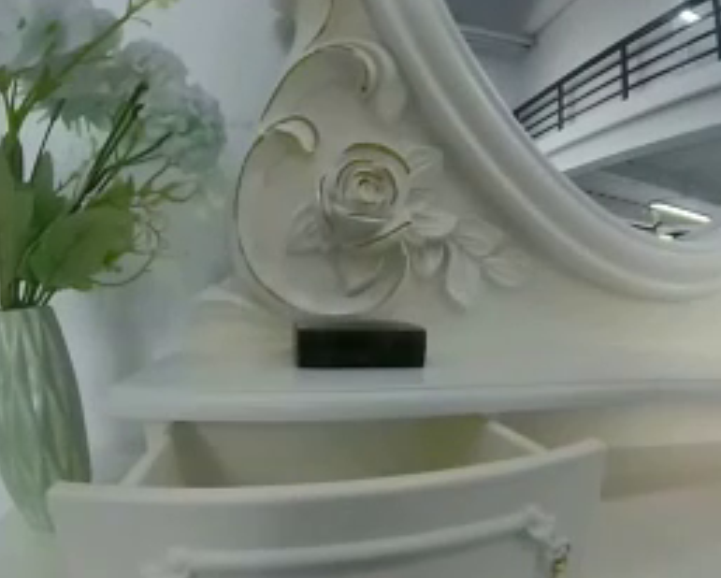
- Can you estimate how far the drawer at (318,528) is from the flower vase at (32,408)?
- Roughly 7.1 inches.
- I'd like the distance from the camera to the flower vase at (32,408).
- It's 7.2 inches away.
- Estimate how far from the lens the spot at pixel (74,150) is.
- Roughly 8.8 inches.
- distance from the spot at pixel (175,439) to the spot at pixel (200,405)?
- I'd say 1.3 inches.
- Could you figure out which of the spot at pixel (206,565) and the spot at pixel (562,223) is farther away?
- The spot at pixel (562,223) is further.
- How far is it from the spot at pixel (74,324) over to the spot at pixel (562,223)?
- About 14.6 inches, straight-line.
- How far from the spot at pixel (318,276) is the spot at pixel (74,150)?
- It comes to 6.6 inches.
